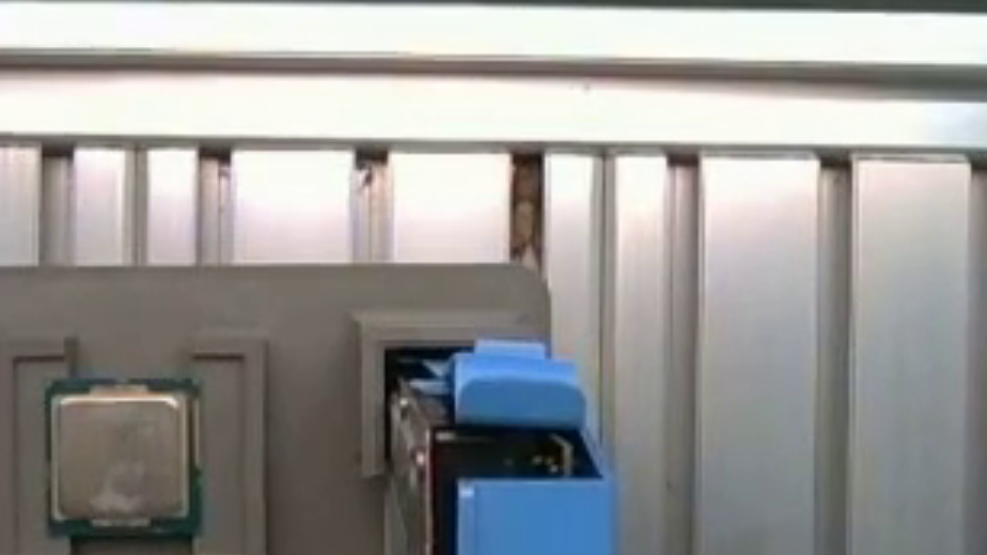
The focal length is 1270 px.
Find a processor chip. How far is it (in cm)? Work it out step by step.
Location: (126, 473)
Edge pixels: (124, 383), (124, 534)
Apparent span = 534 − 383 = 151 px
True span ≈ 3.6 cm
Depth = focal length × true span / apparent span = 1270 × 3.6 / 151 = 30.3 cm
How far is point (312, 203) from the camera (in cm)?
32.4
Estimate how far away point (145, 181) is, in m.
0.32
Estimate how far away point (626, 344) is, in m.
0.33
